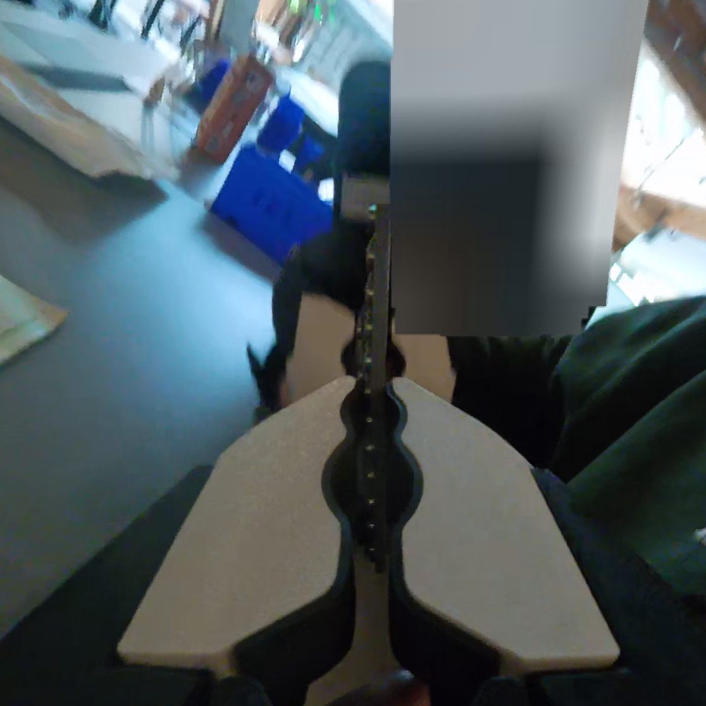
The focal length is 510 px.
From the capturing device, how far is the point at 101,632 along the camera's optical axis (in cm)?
6.2

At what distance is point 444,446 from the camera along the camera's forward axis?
98mm

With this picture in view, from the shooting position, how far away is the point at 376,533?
128 millimetres

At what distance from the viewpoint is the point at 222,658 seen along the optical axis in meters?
0.059

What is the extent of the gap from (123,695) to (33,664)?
0.49 inches

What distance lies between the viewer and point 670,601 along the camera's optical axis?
0.212 feet

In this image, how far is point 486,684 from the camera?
54mm

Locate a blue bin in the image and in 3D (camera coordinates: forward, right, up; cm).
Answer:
(271,200), at (71.3, -10.4, 19.1)

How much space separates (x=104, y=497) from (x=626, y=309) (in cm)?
40.9

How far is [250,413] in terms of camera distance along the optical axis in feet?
1.196

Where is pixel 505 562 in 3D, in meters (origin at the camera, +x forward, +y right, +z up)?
(0.071, 0.023, -0.032)

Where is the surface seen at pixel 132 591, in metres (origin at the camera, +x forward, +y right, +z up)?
(0.068, -0.030, -0.034)

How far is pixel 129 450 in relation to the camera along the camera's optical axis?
26.4cm

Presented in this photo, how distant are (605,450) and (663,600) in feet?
0.972
